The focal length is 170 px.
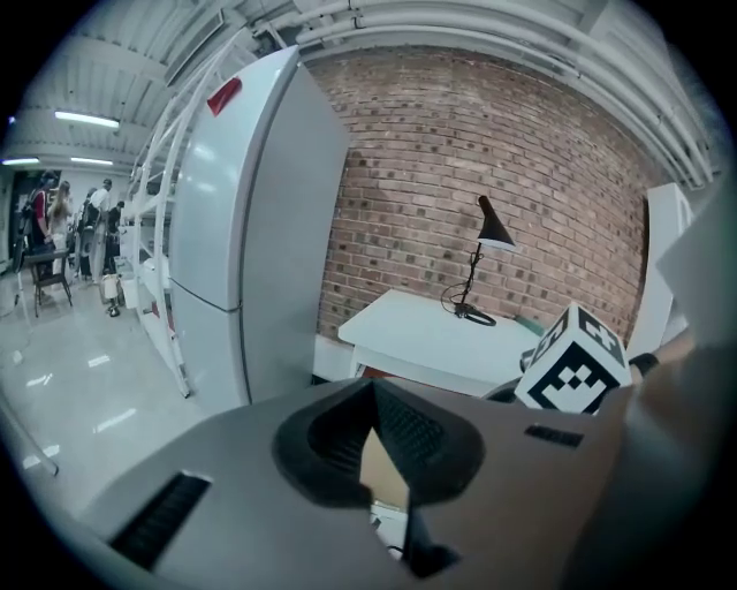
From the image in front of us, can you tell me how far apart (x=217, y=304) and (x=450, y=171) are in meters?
1.08

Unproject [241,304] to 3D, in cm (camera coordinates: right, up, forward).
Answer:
(-37.1, -3.2, 43.8)

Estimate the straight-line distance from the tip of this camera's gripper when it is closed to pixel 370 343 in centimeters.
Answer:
19.4

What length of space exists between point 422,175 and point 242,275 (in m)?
0.88

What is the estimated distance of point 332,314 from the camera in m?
0.99

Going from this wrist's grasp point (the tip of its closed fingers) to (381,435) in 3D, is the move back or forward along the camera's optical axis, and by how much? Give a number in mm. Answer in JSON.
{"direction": "back", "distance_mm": 19}

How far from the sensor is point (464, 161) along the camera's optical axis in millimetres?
672

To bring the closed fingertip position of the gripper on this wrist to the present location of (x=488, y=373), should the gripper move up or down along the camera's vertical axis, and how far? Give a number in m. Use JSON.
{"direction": "down", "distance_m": 0.093}

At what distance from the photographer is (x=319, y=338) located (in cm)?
102.3

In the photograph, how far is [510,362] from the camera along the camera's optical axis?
31.0 cm

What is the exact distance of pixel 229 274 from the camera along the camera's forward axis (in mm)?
372

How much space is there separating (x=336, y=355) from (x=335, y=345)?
0.233 feet

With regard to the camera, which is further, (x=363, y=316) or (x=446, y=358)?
(x=363, y=316)

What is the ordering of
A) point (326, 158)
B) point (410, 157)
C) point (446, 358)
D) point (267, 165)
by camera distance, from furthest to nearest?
point (410, 157) → point (326, 158) → point (267, 165) → point (446, 358)

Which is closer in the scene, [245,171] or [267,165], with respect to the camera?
[245,171]

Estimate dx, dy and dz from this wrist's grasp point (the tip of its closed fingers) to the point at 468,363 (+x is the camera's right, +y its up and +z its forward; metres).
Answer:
(0.179, -0.078, 0.179)

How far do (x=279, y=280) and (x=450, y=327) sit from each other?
58.5 cm

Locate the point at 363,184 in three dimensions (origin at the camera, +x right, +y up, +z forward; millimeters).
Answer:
(-29, 572, 823)

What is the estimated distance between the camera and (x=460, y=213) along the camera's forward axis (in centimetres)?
73.0

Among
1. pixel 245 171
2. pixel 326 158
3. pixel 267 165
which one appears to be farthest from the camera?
pixel 326 158

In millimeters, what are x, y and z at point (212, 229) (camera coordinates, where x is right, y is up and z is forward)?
(-423, 173, 359)

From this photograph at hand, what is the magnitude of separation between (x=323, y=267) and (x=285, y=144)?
0.57 m

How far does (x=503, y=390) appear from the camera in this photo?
167mm

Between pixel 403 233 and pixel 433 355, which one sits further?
pixel 403 233

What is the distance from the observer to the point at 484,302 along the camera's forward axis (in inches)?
30.13

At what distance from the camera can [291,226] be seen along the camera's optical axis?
56.8 cm

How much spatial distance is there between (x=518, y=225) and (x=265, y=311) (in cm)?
116.0
